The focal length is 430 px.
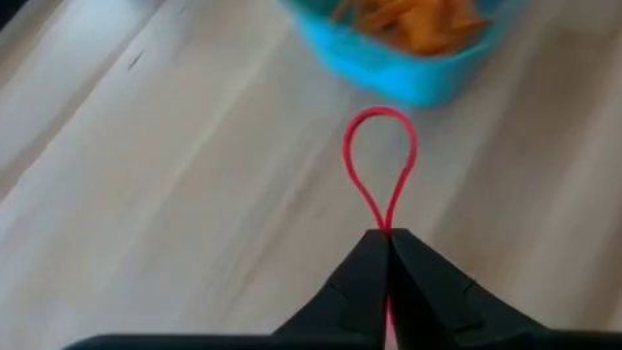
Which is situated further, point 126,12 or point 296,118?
point 126,12

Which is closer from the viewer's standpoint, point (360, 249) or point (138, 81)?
point (360, 249)

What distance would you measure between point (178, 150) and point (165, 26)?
89 mm

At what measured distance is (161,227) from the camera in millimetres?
236

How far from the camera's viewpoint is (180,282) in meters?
0.224

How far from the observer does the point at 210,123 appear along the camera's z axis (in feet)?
0.822

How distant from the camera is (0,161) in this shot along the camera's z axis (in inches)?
10.79

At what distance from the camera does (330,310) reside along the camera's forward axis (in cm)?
6.4

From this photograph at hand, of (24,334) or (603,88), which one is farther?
(24,334)

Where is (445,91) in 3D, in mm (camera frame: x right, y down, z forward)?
(65, -40, 198)

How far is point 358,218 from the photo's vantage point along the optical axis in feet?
0.700

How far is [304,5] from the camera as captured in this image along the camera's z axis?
21.8cm

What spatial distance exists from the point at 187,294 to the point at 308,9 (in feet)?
0.519

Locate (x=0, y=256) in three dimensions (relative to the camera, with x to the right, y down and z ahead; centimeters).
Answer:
(-17.3, 4.6, 25.3)

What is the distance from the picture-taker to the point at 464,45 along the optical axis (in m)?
0.218

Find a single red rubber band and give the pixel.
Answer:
[352, 165]

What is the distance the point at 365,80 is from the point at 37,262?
205mm

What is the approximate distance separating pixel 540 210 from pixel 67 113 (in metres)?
0.277
